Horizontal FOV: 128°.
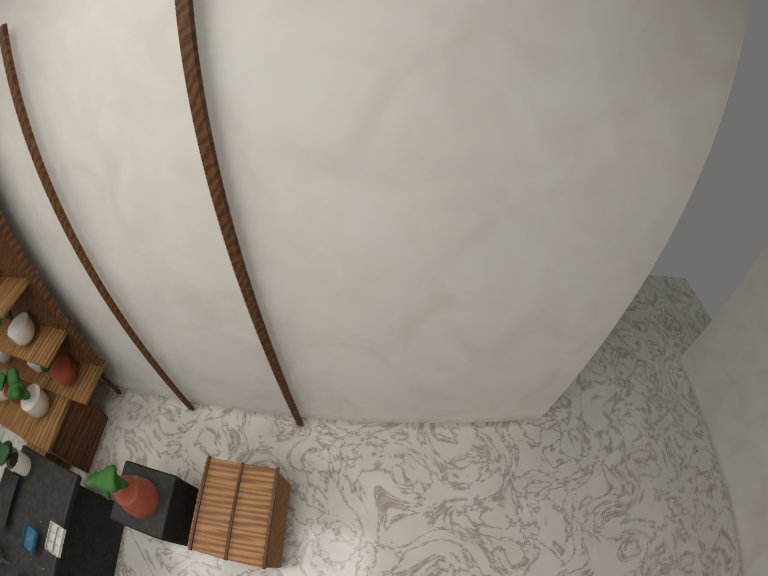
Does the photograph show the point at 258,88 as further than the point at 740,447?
No

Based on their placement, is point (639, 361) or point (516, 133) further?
point (639, 361)

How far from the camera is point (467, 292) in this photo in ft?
5.11

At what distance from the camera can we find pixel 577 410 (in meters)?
2.63

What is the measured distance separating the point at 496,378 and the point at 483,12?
198.4 cm

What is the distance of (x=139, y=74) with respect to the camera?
840mm

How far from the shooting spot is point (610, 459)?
7.404 feet

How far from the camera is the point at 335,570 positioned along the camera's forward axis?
5.734ft

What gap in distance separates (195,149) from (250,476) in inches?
72.60

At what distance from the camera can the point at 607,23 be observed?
0.70 meters

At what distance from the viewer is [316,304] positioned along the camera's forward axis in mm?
1642

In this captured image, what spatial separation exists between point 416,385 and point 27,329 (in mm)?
2834

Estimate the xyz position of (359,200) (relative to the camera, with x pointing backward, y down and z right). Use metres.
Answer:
(-1.240, -0.322, -0.090)

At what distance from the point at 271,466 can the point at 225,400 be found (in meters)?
0.66

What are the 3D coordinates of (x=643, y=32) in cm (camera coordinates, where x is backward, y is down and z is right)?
(-68.6, -85.0, 86.4)

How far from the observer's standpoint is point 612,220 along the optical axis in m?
1.23

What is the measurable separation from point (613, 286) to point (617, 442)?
185.8cm

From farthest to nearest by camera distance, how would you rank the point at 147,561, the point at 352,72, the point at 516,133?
the point at 147,561
the point at 516,133
the point at 352,72

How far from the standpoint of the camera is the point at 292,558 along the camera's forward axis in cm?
178.4

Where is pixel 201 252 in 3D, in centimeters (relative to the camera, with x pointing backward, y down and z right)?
(-142.4, -16.3, -83.6)

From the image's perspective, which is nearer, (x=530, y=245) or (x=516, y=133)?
(x=516, y=133)

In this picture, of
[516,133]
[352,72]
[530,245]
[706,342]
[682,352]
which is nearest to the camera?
[352,72]

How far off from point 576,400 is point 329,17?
3265 mm
